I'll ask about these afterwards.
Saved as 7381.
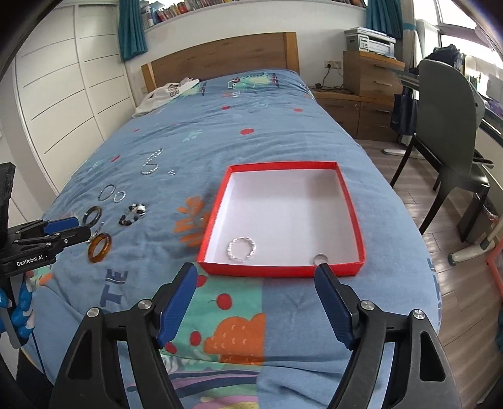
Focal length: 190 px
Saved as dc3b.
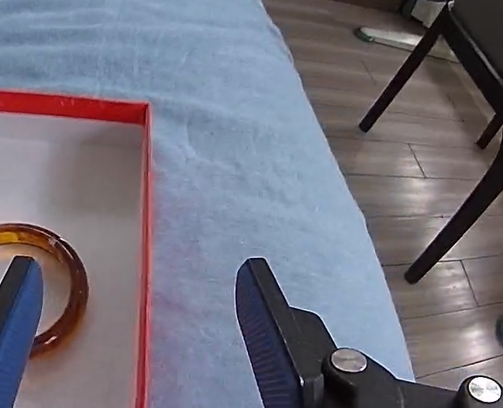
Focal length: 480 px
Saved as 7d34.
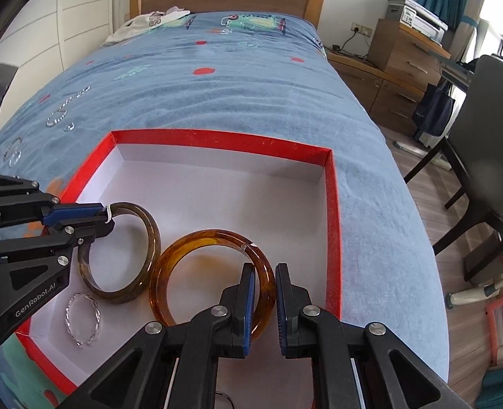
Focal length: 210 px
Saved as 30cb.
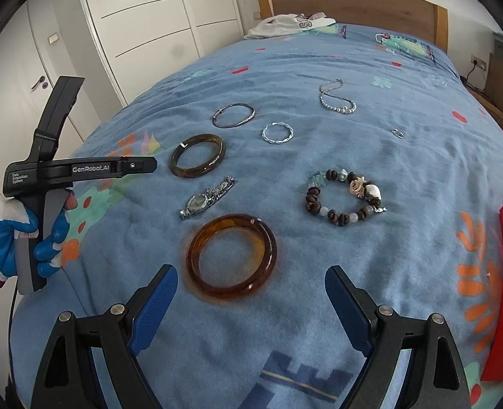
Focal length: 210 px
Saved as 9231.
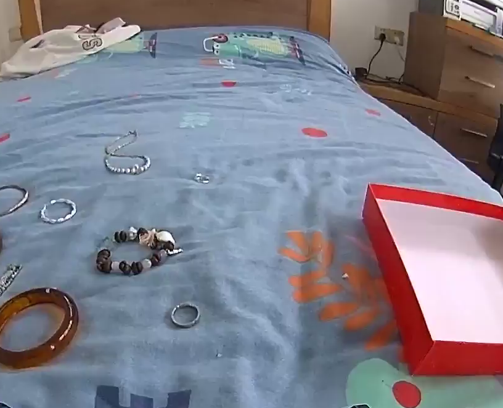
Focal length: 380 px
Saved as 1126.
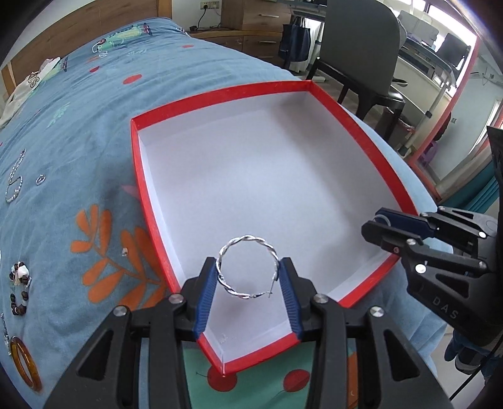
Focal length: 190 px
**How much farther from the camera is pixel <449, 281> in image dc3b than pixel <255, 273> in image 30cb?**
84.2 centimeters.

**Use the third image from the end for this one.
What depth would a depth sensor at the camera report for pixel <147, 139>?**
Around 32.4 centimeters.

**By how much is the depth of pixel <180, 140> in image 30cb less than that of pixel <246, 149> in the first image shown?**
19.2 centimeters.

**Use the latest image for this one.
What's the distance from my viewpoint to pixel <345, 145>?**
Around 18.4 centimeters.

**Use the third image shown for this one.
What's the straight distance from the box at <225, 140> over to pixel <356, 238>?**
Around 12.7 centimeters.

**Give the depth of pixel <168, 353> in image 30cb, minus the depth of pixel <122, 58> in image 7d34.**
-36.2 centimeters.

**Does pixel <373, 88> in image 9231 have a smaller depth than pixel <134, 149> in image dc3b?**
Nope.

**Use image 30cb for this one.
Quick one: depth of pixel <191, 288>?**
Around 15.3 centimeters.

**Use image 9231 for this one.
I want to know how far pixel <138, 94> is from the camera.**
Around 81.6 centimeters.

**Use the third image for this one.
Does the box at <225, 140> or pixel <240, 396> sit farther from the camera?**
The box at <225, 140>.

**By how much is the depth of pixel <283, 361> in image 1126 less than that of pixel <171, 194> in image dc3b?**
18.1 centimeters.

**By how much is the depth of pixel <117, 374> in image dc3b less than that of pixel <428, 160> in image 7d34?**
48.2 centimeters.

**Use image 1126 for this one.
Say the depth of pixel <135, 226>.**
Around 13.4 centimeters.

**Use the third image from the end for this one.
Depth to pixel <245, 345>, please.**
Around 11.7 centimeters.

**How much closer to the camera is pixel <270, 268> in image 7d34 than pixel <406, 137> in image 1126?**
76.8 centimeters.

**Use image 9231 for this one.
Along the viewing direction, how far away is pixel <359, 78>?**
Around 175.2 centimeters.

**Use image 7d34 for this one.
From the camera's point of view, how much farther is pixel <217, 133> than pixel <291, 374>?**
Around 6.5 centimeters.

